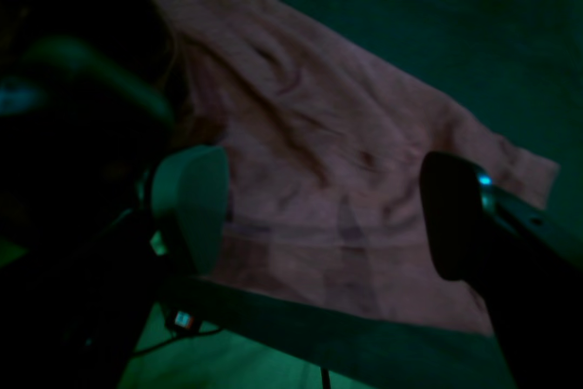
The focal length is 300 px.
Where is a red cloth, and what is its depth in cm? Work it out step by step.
Location: (332, 123)
Opposite edges: (302, 302), (365, 51)
Size in pixels = √((365 - 302)² + (302 - 51)²) = 259 px
Real size ≈ 18.3 cm
Distance = focal length × real size / size in pixels = 300 × 18.3 / 259 = 21.2 cm
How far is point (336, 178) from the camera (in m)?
0.208
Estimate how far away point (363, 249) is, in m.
0.210
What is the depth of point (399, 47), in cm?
20.8
